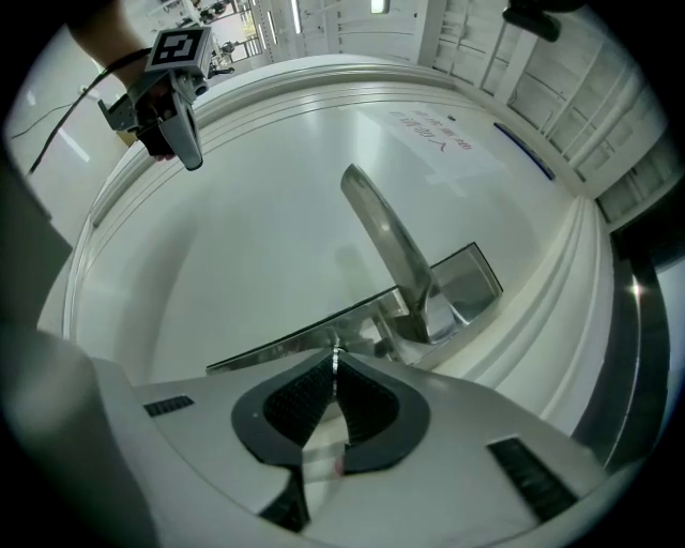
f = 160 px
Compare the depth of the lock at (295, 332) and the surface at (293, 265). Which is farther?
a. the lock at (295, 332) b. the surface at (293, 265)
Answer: b
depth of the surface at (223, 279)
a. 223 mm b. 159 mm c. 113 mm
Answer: b
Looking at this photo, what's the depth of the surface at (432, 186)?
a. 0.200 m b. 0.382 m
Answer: a
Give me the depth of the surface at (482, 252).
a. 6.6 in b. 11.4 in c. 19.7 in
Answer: a
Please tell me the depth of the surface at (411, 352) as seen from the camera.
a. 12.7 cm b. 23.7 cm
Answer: a
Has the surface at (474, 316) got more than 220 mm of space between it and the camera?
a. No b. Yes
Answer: a
